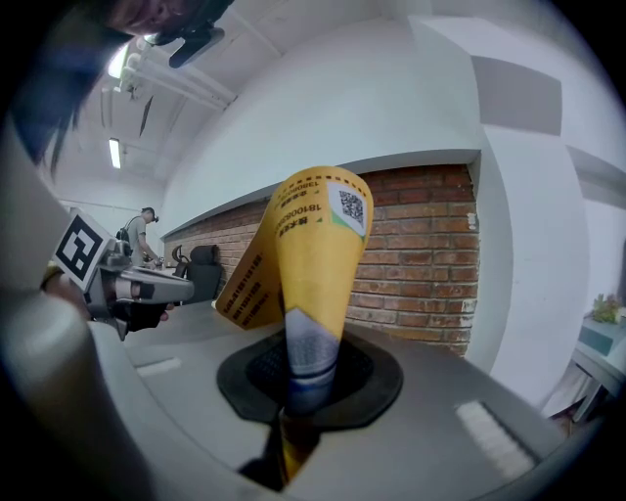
- point (220,209) vs point (297,133) nearer: point (297,133)
- point (398,246) vs point (268,176) nearer: point (398,246)
- point (388,160) vs point (232,221) nearer: point (388,160)
